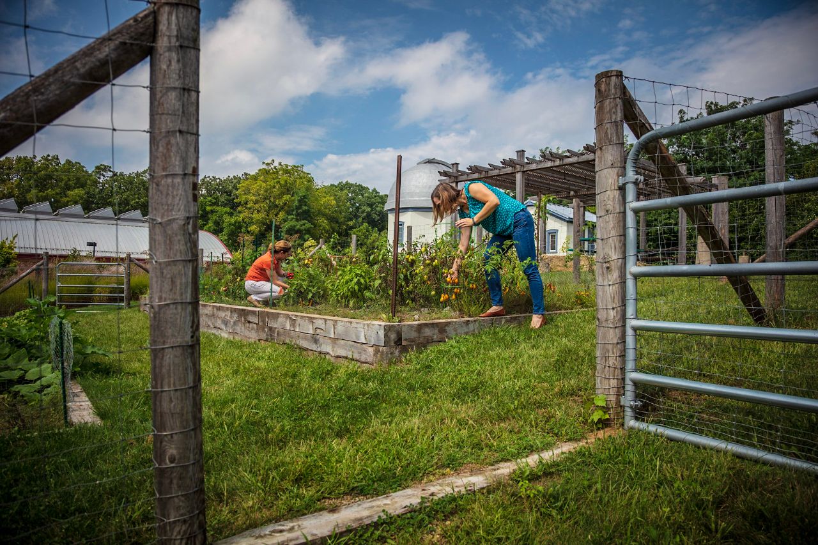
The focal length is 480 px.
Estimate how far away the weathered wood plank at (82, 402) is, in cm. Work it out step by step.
Endpoints: (71, 380), (96, 424)
Real span: about 36.8 cm
Apparent span = sqrt((96 - 71)^2 + (424 - 380)^2) = 51 px
Distance from the camera = focal length * real span / apparent span = 480 * 36.8 / 51 = 346.4 cm
